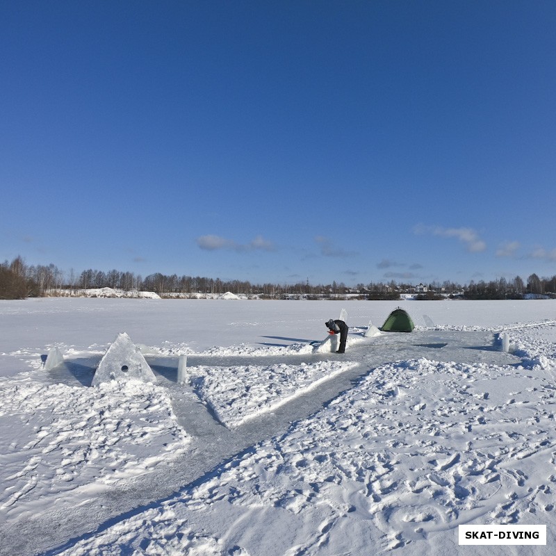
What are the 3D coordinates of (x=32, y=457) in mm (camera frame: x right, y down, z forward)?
(-2613, 1911, 4328)

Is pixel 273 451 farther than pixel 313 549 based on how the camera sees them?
Yes

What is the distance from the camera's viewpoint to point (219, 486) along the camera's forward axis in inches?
148

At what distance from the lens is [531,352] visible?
421 inches

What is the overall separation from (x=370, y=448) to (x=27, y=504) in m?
3.37

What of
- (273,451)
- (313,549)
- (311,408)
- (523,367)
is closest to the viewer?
(313,549)

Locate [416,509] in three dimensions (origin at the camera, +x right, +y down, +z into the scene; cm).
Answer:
(115, 193, 338)

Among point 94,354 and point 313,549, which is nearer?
point 313,549

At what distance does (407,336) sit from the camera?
14594 millimetres

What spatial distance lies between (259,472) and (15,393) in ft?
15.3

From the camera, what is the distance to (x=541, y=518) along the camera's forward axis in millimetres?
3232

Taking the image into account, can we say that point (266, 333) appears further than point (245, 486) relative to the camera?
Yes

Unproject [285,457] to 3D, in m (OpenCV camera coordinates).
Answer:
(0.08, 1.93, 4.37)

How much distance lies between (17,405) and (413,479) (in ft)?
18.2

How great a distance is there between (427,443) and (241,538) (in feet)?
8.61

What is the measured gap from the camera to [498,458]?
14.2 ft

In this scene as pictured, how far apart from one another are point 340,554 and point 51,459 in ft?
10.5

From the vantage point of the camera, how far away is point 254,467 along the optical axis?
415 centimetres

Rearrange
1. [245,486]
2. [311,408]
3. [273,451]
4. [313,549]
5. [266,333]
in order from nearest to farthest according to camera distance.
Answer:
[313,549] < [245,486] < [273,451] < [311,408] < [266,333]

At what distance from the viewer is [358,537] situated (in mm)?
3018

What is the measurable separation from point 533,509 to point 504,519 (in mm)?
321

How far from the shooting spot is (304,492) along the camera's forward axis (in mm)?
3660

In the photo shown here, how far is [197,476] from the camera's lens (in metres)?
4.01
